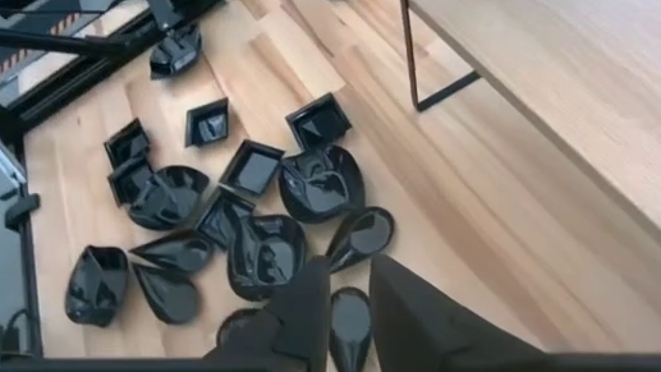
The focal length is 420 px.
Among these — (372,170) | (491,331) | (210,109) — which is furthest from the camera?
(210,109)

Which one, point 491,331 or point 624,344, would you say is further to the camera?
point 624,344

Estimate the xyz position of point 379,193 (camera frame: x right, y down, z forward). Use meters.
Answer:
(0.049, 0.008, 0.427)

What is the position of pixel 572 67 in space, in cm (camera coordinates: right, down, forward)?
(14.8, -7.3, 26.2)

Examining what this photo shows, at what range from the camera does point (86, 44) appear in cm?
62.8

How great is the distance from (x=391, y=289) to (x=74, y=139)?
683mm

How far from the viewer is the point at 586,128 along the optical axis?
24.1cm

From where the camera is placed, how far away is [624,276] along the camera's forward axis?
1.081 ft

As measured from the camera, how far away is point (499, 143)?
0.41m

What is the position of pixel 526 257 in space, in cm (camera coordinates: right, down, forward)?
(16.6, 6.1, 35.7)

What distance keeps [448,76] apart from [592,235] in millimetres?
221

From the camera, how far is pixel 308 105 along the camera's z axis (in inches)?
19.31

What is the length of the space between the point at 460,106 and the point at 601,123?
21.4 cm

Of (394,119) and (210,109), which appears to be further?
(210,109)

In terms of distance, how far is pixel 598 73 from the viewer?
0.836 ft

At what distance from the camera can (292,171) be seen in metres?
0.44

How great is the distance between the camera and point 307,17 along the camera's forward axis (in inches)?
23.26

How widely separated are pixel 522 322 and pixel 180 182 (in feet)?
1.25

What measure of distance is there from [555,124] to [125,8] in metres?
0.78

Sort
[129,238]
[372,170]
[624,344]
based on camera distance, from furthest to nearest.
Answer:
[129,238], [372,170], [624,344]

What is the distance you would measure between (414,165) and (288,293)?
0.37 metres

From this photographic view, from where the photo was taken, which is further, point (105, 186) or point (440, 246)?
point (105, 186)

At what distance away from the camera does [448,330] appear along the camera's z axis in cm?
6.7
